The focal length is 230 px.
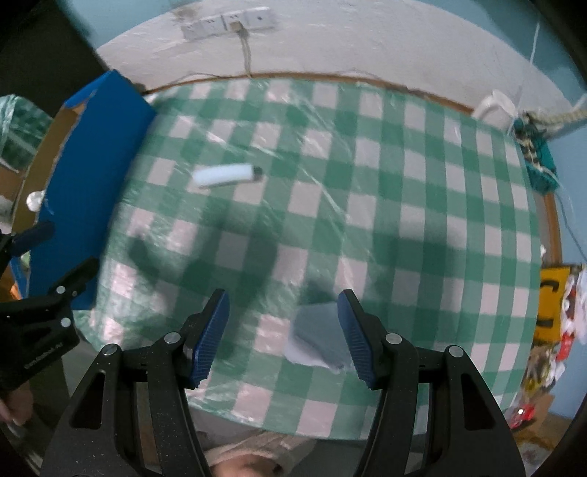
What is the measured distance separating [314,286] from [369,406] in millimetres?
134

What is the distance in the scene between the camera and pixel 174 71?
0.715 meters

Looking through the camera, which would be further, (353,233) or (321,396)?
(353,233)

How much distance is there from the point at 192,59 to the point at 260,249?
923 mm

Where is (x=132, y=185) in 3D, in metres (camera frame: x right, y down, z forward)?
(-0.196, -0.068, 0.242)

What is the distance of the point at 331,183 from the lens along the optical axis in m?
0.233

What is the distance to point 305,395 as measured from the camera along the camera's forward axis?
0.553 feet

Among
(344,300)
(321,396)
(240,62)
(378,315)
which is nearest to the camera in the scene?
(344,300)

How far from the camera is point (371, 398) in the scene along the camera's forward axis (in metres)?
0.161

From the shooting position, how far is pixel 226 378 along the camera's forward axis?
0.597 ft

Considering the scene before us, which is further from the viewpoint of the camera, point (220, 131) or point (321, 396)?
point (220, 131)

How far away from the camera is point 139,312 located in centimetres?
20.8

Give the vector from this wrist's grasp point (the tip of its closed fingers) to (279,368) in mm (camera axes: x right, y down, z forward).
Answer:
(-5, 83, 54)

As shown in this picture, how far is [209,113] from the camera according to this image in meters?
0.259

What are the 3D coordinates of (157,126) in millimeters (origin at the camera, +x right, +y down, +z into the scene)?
(-181, -158, 259)

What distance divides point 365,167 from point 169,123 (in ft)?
0.872

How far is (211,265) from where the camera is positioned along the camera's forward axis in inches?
8.78

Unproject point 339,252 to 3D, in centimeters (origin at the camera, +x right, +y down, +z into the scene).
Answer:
(5.5, 1.5, 21.6)

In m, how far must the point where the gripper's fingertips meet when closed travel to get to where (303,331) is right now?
0.056

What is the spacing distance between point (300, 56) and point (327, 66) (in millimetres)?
106

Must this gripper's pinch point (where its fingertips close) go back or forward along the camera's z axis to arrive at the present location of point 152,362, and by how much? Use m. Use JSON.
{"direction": "back", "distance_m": 0.071}

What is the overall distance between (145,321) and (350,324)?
0.722ft

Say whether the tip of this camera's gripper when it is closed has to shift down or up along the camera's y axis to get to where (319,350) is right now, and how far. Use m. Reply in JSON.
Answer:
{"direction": "down", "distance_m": 0.050}

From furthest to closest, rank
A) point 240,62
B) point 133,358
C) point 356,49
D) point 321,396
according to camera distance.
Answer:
1. point 240,62
2. point 356,49
3. point 321,396
4. point 133,358

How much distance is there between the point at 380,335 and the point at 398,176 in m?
0.204

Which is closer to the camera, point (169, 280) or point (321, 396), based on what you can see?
point (321, 396)

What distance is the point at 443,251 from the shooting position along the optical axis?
0.202m
